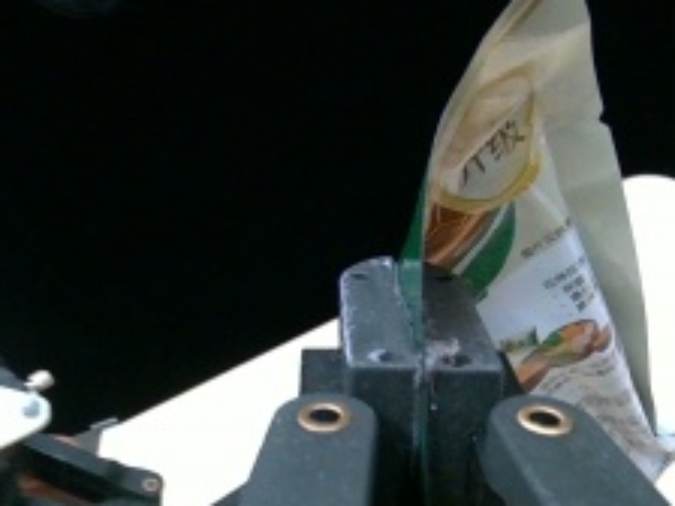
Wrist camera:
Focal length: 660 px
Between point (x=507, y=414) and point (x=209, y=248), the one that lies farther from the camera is point (x=209, y=248).
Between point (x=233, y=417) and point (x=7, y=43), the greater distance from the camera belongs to point (x=7, y=43).
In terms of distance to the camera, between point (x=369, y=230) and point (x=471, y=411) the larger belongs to point (x=369, y=230).
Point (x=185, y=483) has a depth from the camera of 38.9 cm.
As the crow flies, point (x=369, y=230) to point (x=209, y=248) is 27.4 cm.
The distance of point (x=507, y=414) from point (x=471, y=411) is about 0.7 cm.
